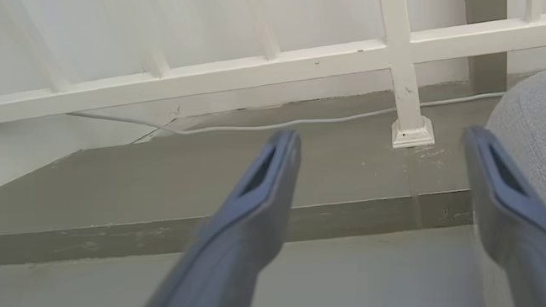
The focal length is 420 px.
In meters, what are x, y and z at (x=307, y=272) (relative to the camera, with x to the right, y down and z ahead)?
(0.054, 0.178, 0.641)

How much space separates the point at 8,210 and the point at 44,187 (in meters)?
0.069

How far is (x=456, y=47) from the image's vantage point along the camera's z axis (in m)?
0.568

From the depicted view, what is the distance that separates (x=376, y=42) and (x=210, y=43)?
1.503 ft

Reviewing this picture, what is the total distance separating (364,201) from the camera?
61.5 centimetres

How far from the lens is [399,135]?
684 mm

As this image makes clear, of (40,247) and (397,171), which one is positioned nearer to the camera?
(397,171)

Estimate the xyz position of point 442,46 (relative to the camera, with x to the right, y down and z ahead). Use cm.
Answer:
(25.2, -15.9, 57.3)

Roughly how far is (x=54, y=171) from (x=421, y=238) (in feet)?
2.548

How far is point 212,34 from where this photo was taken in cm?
94.3

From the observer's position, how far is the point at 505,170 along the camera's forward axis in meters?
0.084

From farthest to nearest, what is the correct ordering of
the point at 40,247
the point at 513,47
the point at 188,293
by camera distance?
the point at 40,247 > the point at 513,47 > the point at 188,293

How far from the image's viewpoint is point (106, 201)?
0.832 metres

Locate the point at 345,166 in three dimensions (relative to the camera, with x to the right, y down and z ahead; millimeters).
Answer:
(123, 23, 696)

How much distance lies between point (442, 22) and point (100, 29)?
2.409 feet

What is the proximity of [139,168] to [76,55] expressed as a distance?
29.1 cm

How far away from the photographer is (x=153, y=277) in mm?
742

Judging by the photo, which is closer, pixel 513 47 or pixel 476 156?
pixel 476 156

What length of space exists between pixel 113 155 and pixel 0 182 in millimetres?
235

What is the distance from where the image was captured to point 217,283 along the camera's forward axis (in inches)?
2.90

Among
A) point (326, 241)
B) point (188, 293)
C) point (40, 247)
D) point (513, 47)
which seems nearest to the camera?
point (188, 293)

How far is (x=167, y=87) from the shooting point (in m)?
0.728

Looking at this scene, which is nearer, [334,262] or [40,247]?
[334,262]
